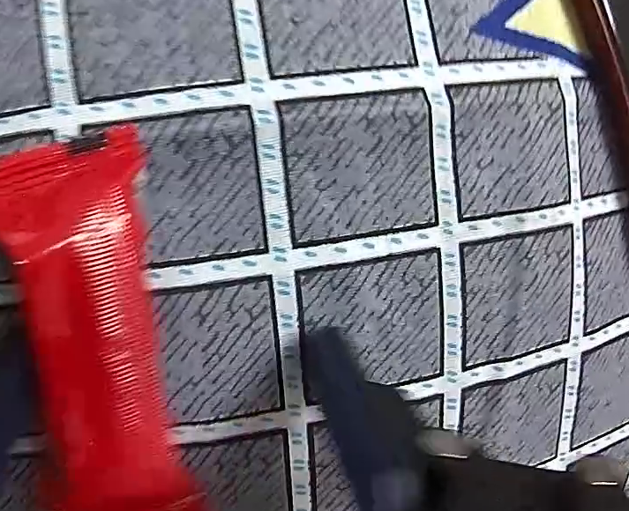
sensor-to-surface at <317, 311> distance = 119 millimeters.
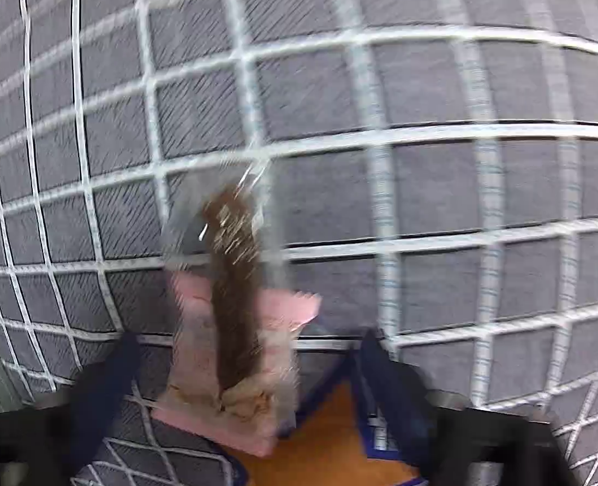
sensor-to-surface at <386, 121> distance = 113 millimeters.
